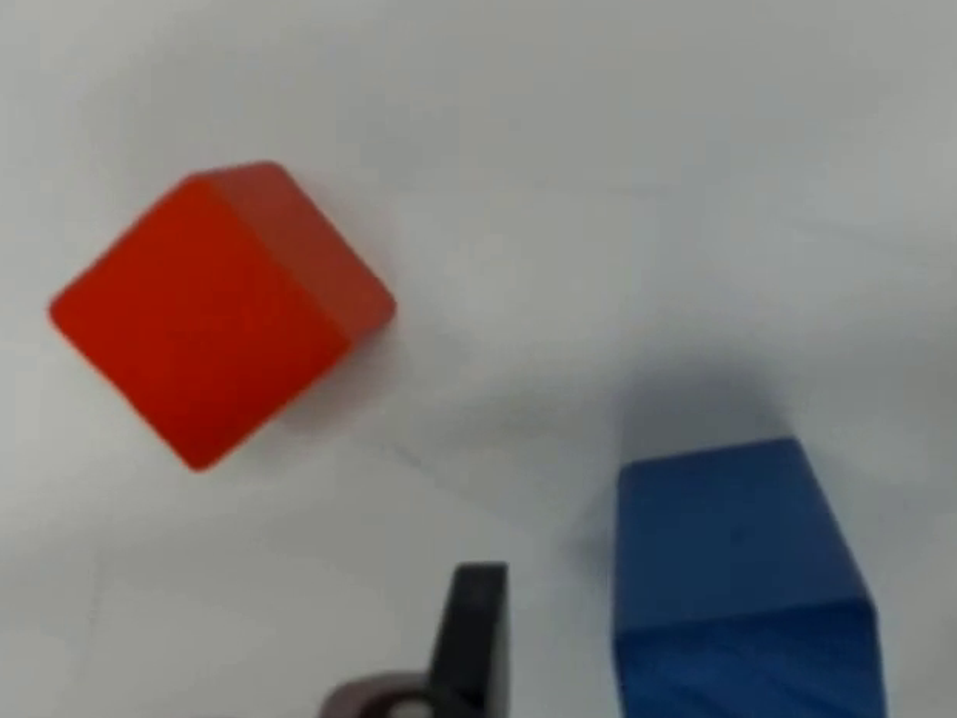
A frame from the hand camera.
[request] what is distance between the blue block at <752, 646> and the red-orange block at <211, 316>
[reply] Around 7.8cm, point to point.
